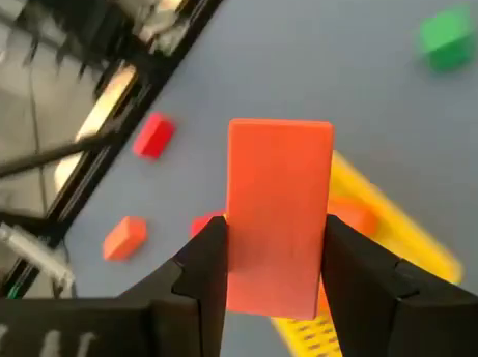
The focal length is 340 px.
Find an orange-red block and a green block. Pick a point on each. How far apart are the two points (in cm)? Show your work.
Orange-red block: pixel (280, 149), depth ≈ 9.7 cm
Green block: pixel (448, 30), depth ≈ 24.1 cm
Offset across the image ≈ 17.1 cm
Depth offset = 24.1 - 9.7 = 14.4 cm
Distance = √(offset across the image² + depth offset²) = √(17.1² + 14.4²) = 22.4 cm
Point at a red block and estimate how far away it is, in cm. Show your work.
Pixel: (152, 139)
Opposite edges: (143, 156), (165, 116)
Apparent size = √((165 - 143)² + (156 - 116)²) = 46 px
Actual size ≈ 6.5 cm
Distance = focal length × actual size / apparent size = 340 × 6.5 / 46 = 48.0 cm
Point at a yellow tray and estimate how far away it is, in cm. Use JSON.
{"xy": [307, 335], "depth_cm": 23.2}
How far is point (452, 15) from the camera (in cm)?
24.2
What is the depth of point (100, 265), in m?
0.518
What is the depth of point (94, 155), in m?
0.588
